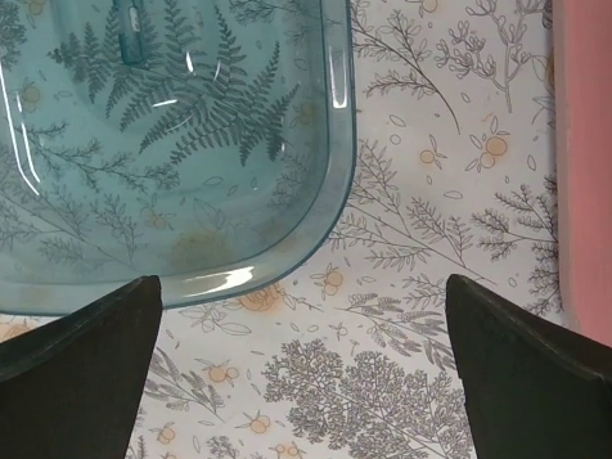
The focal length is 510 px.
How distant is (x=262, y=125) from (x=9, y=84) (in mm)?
166

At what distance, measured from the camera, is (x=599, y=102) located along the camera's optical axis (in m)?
0.27

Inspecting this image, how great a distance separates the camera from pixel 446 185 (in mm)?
315

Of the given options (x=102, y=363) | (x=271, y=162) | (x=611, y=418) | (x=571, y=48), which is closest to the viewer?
(x=611, y=418)

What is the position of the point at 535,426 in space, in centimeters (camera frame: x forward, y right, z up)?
(9.1, 4.2, -3.6)

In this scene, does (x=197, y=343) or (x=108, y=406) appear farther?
(x=197, y=343)

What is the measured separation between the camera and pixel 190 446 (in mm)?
362

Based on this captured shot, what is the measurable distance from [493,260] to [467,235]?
0.92 inches

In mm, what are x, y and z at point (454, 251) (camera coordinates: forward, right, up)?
(323, 95, -14)

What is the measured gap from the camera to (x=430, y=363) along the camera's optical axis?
0.34 m

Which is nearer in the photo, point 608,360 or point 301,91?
point 608,360

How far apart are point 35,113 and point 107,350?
0.27m

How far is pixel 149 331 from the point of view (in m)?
0.14

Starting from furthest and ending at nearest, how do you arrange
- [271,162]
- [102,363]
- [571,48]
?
[271,162]
[571,48]
[102,363]

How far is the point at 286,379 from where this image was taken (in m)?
0.35

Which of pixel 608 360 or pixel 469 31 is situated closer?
pixel 608 360

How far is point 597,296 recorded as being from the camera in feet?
0.97

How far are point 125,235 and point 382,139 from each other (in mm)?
179

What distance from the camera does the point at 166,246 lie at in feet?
1.10

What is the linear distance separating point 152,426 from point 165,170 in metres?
0.18

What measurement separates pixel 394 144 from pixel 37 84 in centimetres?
22.9

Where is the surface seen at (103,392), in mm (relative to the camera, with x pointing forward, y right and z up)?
(108, -43, -35)

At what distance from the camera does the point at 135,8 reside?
306 millimetres
